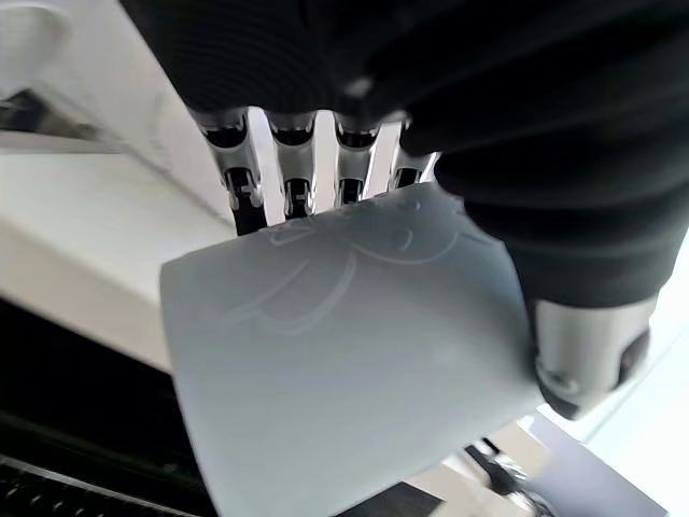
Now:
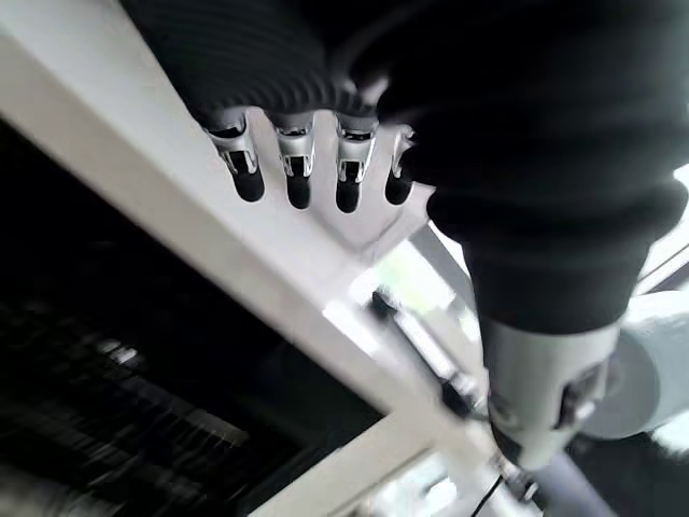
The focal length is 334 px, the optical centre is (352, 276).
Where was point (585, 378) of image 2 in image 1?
on the gripper
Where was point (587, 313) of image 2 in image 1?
on the gripper
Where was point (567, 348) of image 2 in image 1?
on the gripper
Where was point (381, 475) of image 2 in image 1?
out of view
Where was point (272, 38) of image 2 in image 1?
on the gripper
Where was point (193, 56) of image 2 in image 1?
on the gripper
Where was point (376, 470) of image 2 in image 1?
out of view
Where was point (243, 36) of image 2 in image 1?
on the gripper
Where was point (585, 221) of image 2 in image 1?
on the gripper
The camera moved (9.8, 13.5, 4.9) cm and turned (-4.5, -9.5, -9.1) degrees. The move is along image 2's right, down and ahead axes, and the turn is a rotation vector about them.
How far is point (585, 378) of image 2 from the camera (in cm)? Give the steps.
In image 1: it moves with the camera, so can't triangulate
Depth ≈ 9.9 cm
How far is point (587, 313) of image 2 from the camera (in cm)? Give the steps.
In image 1: it moves with the camera, so can't triangulate
Depth ≈ 7.8 cm
